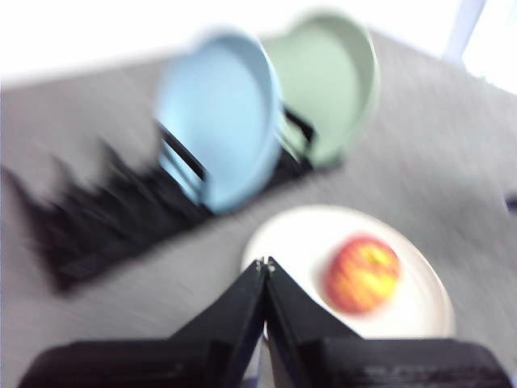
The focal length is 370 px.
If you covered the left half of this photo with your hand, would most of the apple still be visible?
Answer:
yes
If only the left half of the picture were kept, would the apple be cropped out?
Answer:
yes
